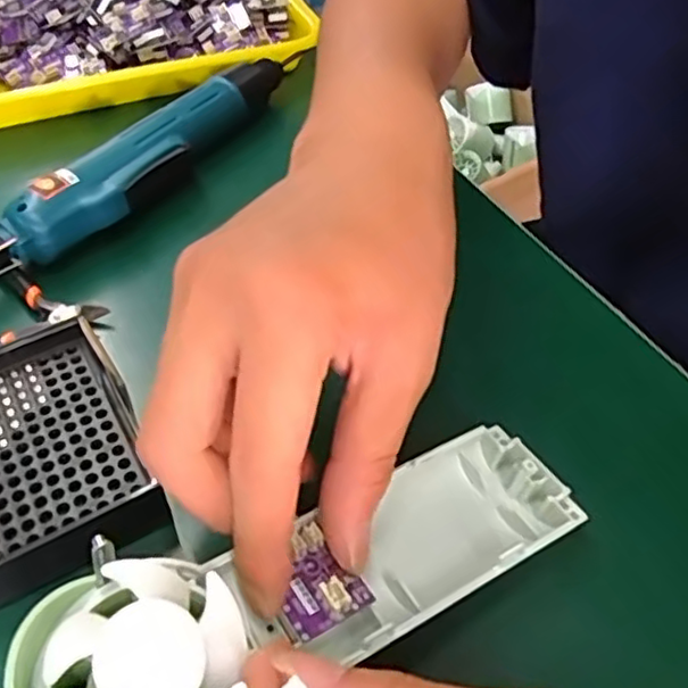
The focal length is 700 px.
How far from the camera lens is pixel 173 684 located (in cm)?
17.0

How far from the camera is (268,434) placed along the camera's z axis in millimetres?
184

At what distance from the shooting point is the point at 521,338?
1.120ft

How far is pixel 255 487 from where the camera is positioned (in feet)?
0.607

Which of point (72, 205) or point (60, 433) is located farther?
point (72, 205)

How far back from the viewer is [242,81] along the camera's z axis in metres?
0.401

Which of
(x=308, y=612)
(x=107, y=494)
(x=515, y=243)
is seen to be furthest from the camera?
(x=515, y=243)

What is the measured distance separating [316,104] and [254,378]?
0.497 feet

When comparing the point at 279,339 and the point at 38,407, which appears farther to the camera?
the point at 38,407

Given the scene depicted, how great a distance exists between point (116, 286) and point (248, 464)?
198mm

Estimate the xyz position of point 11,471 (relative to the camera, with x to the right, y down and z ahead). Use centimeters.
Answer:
(-11.8, 4.5, 23.9)

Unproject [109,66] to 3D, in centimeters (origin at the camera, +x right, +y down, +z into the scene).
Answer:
(-15.3, -18.1, 42.5)

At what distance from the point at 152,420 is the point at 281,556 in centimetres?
5.0

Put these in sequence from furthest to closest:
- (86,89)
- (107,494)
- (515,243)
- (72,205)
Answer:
(86,89)
(515,243)
(72,205)
(107,494)

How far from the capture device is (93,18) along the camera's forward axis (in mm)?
436

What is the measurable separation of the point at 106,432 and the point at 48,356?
48 mm

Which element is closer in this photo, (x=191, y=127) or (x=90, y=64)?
(x=191, y=127)

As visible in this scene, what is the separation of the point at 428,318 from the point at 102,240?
0.193 meters

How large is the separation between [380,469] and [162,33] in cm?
34.3

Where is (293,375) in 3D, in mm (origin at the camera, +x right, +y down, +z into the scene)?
(-14, 8, 183)

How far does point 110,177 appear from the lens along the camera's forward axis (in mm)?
325

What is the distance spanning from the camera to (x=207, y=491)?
0.633ft

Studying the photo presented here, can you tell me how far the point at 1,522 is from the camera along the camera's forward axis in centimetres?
22.7
